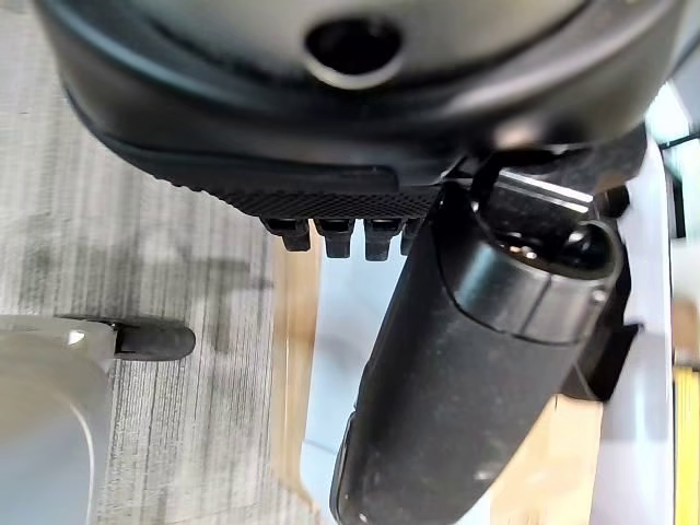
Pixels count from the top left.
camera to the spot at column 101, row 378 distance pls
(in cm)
25.7

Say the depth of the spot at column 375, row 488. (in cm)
9.6

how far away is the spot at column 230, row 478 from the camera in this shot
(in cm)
60.5

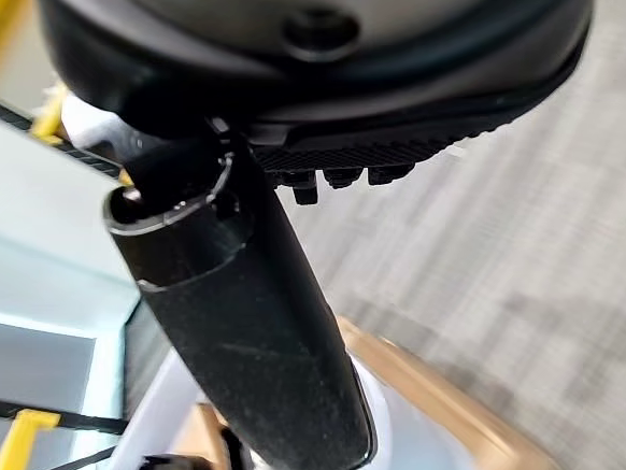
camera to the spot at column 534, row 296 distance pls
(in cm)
64.3

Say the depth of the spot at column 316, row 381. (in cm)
8.4

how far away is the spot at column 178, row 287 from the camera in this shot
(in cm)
6.8

